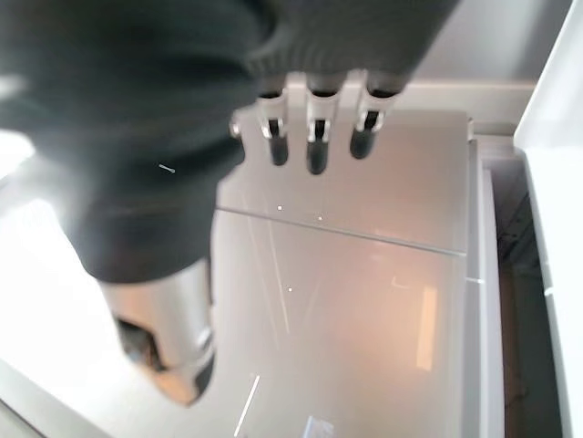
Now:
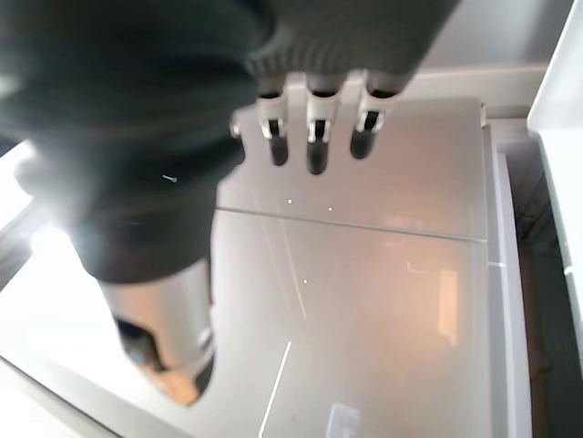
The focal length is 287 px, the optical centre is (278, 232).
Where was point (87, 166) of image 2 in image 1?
on the gripper
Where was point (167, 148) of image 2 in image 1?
on the gripper
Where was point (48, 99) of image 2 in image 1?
on the gripper
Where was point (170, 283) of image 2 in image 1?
on the gripper
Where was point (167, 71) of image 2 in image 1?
on the gripper
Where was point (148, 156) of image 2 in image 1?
on the gripper
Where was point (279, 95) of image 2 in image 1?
on the gripper
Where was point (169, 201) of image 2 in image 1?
on the gripper
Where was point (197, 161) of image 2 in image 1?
on the gripper
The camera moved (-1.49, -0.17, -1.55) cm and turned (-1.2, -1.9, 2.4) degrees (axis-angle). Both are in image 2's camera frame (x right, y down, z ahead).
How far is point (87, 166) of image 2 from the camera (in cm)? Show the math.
Match in image 1: it moves with the camera, so can't triangulate
Depth ≈ 6.2 cm
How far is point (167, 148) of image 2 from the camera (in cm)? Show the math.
Match in image 1: it moves with the camera, so can't triangulate
Depth ≈ 6.5 cm
